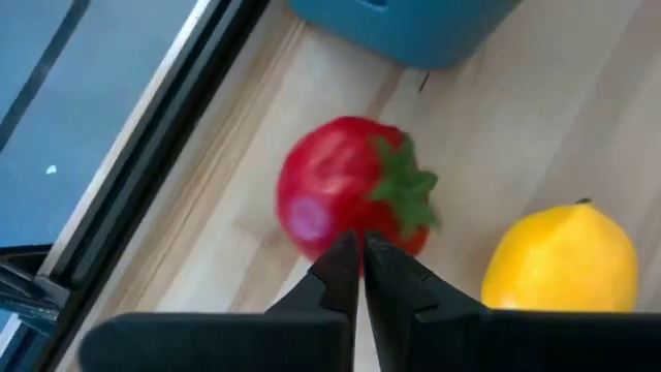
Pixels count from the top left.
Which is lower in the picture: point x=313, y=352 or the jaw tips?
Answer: point x=313, y=352
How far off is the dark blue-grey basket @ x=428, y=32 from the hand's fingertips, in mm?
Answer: 91 mm
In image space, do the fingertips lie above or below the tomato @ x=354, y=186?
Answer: below
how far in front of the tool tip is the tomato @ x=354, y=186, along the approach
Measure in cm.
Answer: 1.4 cm
